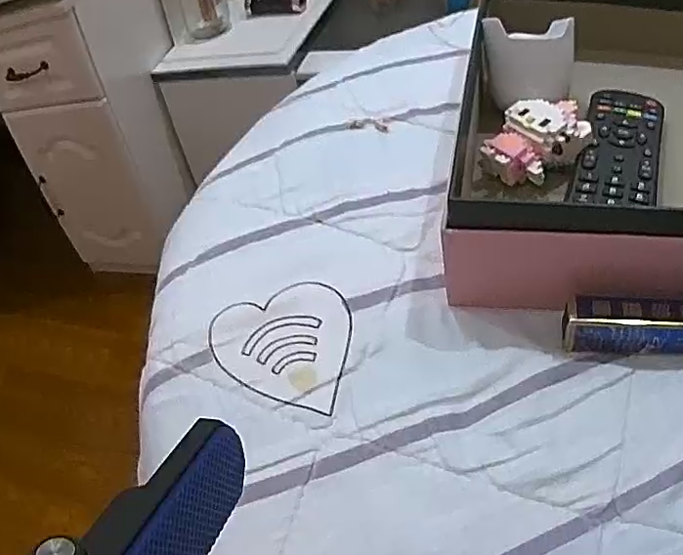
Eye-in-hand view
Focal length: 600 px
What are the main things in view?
Open box, remote, brick figure, white container, blue packet, striped cloth, cabinets
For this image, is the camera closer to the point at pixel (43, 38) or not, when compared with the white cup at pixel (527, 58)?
No.
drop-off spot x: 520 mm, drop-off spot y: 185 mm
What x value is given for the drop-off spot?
The drop-off spot's x value is 520 mm.
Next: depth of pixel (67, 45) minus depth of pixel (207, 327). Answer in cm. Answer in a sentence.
Pixel (67, 45) is 62.6 cm farther back.
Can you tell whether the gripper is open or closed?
Can't tell; only one jaw is visible
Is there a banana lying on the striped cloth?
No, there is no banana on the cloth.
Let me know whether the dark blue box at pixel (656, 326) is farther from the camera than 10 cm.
Yes.
